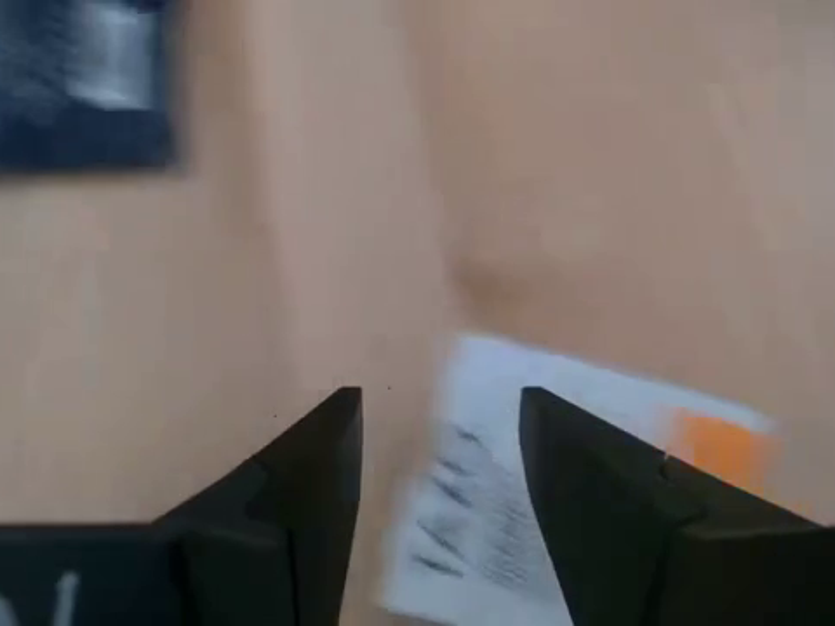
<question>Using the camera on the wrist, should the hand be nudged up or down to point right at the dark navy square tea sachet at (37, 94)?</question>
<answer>up</answer>
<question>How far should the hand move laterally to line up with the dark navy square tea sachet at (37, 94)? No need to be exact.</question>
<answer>10cm to the left</answer>
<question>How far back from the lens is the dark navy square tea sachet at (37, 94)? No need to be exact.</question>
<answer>15cm</answer>
